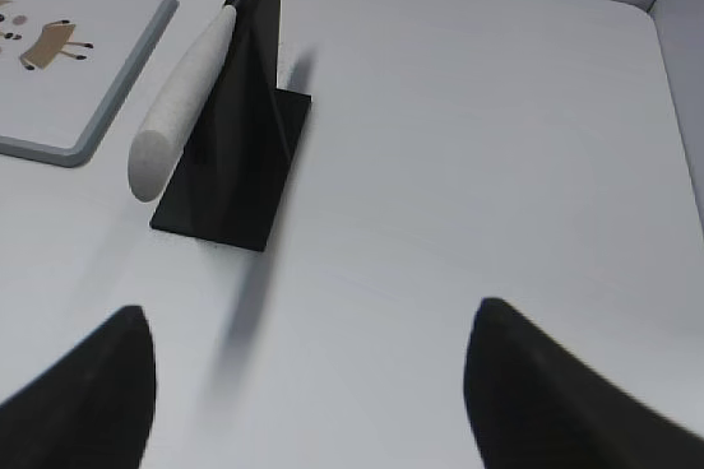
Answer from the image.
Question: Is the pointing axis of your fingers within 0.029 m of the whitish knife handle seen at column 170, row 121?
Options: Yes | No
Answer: No

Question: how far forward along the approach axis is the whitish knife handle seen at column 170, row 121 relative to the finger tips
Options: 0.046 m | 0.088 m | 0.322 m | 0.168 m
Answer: 0.168 m

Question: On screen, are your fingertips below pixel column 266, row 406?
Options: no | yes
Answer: no

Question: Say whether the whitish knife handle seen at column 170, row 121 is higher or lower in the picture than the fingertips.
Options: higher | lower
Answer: higher

